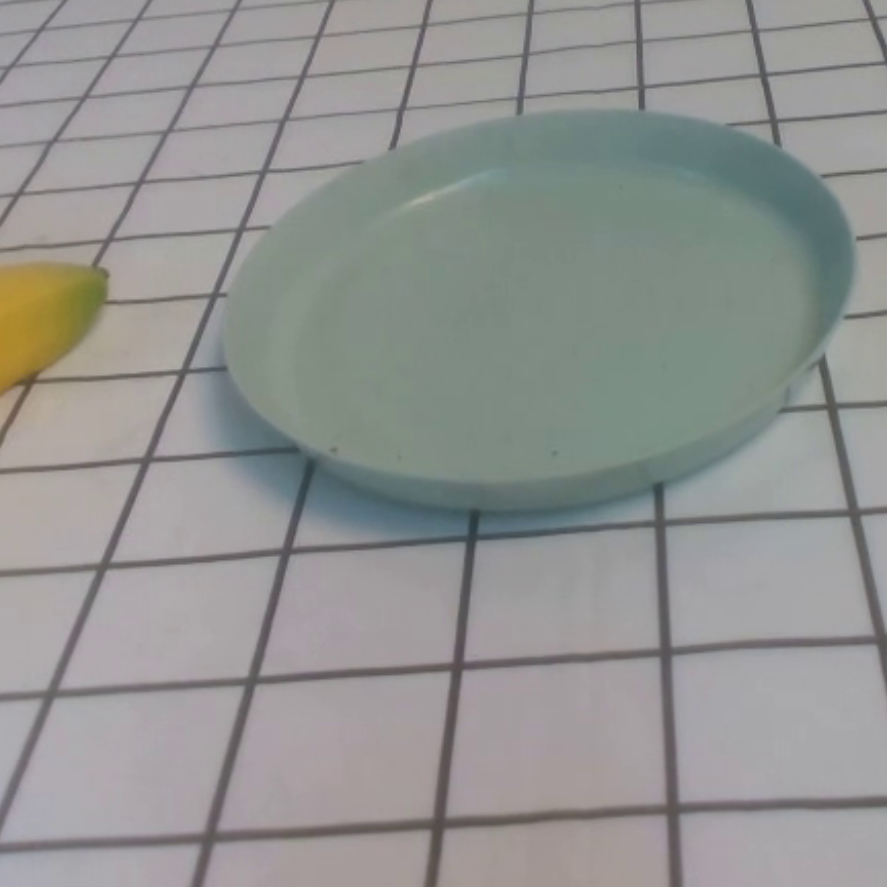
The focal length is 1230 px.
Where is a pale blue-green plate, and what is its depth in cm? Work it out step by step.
Location: (543, 311)
Edges: (227, 350), (853, 272)
Size in the image = √((853 - 227)² + (350 - 272)²) = 631 px
Actual size ≈ 18.1 cm
Depth = focal length × actual size / size in the image = 1230 × 18.1 / 631 = 35.3 cm
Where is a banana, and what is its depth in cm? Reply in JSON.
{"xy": [19, 313], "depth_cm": 37.0}
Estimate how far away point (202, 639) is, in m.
0.298
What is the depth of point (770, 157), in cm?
40.9
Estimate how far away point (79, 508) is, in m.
0.338
